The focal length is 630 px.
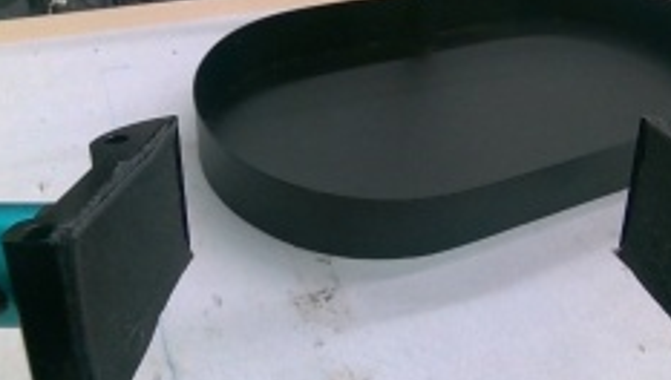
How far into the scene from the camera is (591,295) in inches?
8.95

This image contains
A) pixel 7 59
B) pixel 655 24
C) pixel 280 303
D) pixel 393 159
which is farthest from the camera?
pixel 655 24

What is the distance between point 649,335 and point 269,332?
130 mm

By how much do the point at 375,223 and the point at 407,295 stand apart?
0.028 meters

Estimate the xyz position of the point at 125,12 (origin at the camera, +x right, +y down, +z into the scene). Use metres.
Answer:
(-0.141, -0.119, 0.417)

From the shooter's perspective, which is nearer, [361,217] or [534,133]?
[361,217]

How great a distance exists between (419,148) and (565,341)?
0.112 metres

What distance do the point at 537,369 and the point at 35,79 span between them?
27.5 centimetres

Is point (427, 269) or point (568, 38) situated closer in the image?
point (427, 269)

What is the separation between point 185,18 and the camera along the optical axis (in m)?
0.414

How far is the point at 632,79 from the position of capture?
0.347m

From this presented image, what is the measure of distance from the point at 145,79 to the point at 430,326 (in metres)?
0.204

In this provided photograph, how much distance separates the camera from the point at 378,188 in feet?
0.879

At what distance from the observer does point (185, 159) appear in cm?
27.8

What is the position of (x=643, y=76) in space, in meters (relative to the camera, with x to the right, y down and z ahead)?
(0.177, -0.065, 0.349)

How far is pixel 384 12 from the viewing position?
34.6cm

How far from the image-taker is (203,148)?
0.843ft

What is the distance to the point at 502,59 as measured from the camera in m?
0.359

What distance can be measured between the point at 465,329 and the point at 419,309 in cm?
1.7

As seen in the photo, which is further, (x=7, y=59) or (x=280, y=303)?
(x=7, y=59)

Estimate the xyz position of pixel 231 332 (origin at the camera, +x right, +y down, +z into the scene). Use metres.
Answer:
(-0.034, 0.047, 0.210)

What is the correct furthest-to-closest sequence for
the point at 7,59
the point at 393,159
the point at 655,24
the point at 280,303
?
the point at 655,24 > the point at 7,59 > the point at 393,159 > the point at 280,303

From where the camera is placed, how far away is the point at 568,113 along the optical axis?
318 mm
